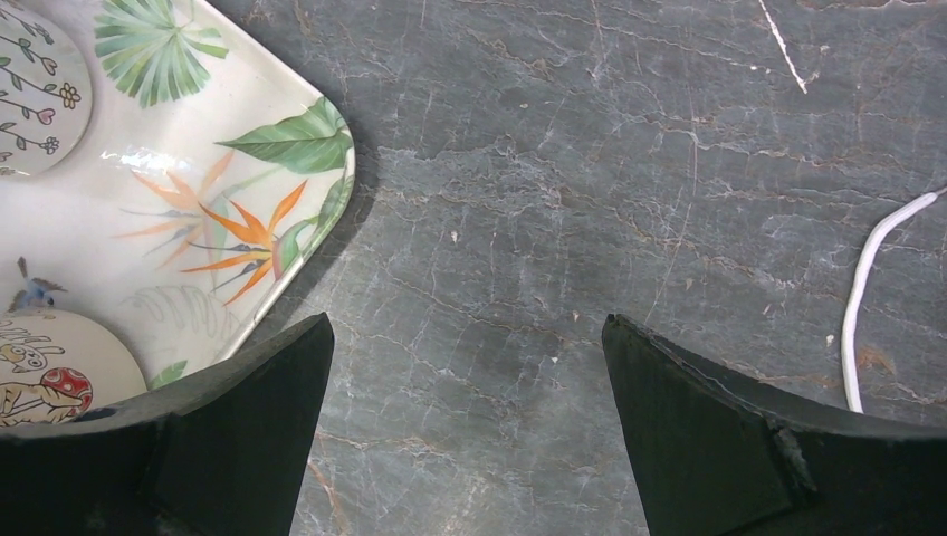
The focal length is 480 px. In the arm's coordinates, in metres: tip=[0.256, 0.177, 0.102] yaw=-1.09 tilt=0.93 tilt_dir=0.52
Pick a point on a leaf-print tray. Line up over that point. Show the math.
Leaf-print tray: at (172, 223)
Going straight down, the gripper lands at: (479, 310)
Gap right in the image ≈ -0.160 m
Gap up in the image ≈ 0.046 m
Image right, in the arm's axes = (cos(yaw), sin(yaw)) = (cos(-1.09), sin(-1.09)) = (0.462, -0.887)
Image up, in the arm's axes = (-sin(yaw), cos(yaw)) = (0.887, 0.462)
Move = gap right * image right + gap up * image up = -0.160 * (0.462, -0.887) + 0.046 * (0.887, 0.462) = (-0.033, 0.163) m
Target = tip + move = (0.256, 0.177) + (-0.033, 0.163) = (0.223, 0.340) m
Distance to move = sqrt((-0.033)^2 + 0.163^2) = 0.166 m
Lined up to begin with (within 0.02 m)? 0.166 >= 0.02, so no
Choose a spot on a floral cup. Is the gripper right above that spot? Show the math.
Floral cup: at (44, 72)
Going straight down, the gripper lands at: (479, 310)
Gap right in the image ≈ -0.198 m
Gap up in the image ≈ 0.112 m
Image right, in the arm's axes = (cos(yaw), sin(yaw)) = (cos(-1.09), sin(-1.09)) = (0.462, -0.887)
Image up, in the arm's axes = (-sin(yaw), cos(yaw)) = (0.887, 0.462)
Move = gap right * image right + gap up * image up = -0.198 * (0.462, -0.887) + 0.112 * (0.887, 0.462) = (0.008, 0.227) m
Target = tip + move = (0.256, 0.177) + (0.008, 0.227) = (0.264, 0.404) m
Distance to move = sqrt(0.008^2 + 0.227^2) = 0.227 m
Lined up (within 0.02 m)? 0.227 >= 0.02, so no
